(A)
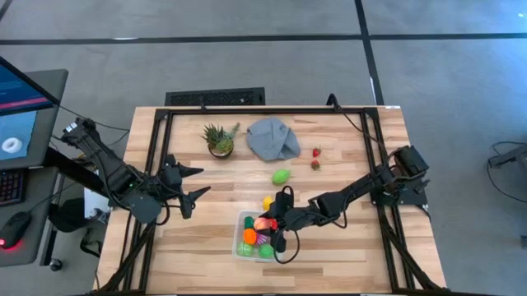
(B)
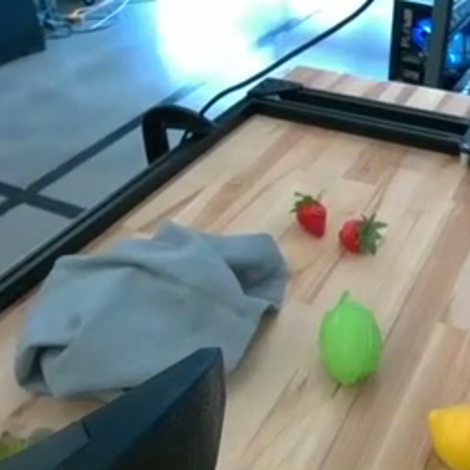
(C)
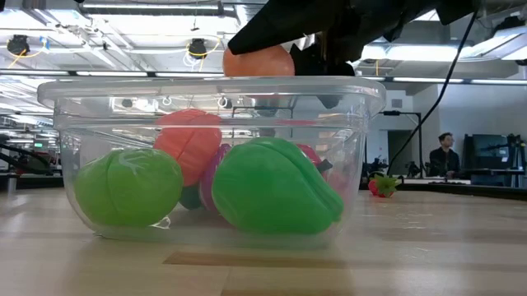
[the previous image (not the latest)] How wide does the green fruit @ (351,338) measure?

approximately 5.5 centimetres

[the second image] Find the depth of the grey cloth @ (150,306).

approximately 45.5 centimetres

